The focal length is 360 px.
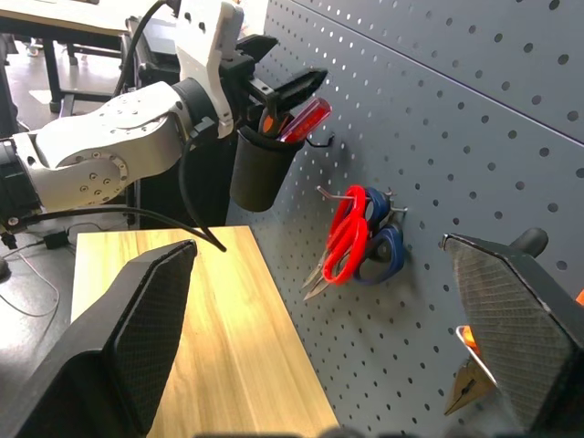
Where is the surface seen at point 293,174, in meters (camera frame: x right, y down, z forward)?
(0.006, -0.064, 0.510)

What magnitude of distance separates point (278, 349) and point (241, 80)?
0.349m

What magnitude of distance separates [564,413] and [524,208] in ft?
0.609

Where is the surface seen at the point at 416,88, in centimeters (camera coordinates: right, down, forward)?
(10.4, -10.7, 29.1)

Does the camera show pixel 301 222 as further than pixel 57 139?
Yes

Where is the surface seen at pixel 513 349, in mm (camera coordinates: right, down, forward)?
(47, 27, 75)

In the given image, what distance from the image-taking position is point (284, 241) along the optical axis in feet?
1.812

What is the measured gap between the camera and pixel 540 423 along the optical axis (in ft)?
0.222

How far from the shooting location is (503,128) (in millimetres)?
227

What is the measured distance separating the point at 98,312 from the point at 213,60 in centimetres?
24.8

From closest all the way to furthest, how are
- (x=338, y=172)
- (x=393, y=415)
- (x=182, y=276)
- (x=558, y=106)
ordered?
(x=182, y=276)
(x=558, y=106)
(x=393, y=415)
(x=338, y=172)

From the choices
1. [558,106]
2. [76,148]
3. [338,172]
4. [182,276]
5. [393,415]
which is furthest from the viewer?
[338,172]

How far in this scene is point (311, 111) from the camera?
14.21 inches

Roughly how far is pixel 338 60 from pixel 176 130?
0.677 ft

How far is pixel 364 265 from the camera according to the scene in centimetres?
35.1

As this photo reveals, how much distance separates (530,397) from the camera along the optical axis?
70 mm

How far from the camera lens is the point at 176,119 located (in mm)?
289

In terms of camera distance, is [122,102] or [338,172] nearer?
[122,102]

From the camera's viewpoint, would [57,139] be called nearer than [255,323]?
Yes

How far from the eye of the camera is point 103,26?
1.127 m

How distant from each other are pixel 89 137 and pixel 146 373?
24.9cm

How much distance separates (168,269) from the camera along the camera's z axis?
86mm

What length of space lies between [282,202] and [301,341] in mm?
206
